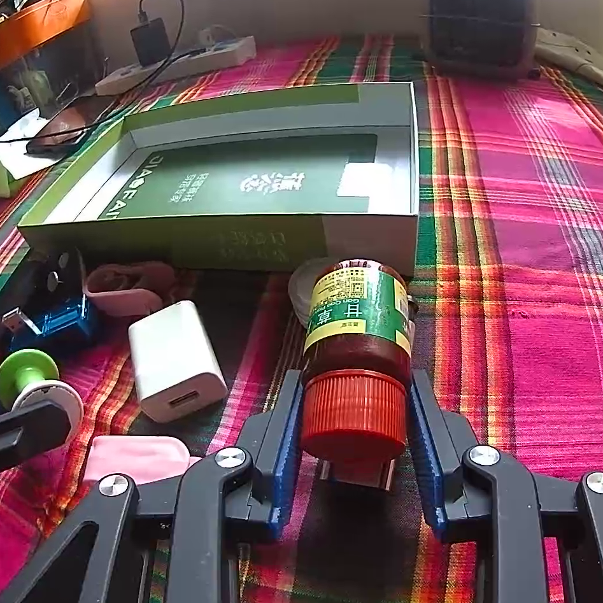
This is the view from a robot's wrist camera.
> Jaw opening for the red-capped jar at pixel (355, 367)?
Approx. 0.030 metres
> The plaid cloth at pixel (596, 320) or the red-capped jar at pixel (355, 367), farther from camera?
The plaid cloth
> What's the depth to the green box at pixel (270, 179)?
Approx. 0.236 metres
